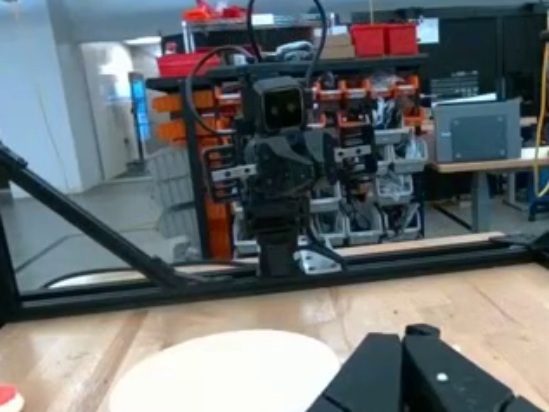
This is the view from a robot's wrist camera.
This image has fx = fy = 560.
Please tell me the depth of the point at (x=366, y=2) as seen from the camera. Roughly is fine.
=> 15 feet
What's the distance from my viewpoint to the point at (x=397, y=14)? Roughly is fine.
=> 14 feet
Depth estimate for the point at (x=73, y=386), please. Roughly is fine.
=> 2 feet
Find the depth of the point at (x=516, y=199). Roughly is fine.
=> 12 feet
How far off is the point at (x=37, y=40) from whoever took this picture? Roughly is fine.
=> 16 feet
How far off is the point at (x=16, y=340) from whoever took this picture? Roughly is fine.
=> 2 feet
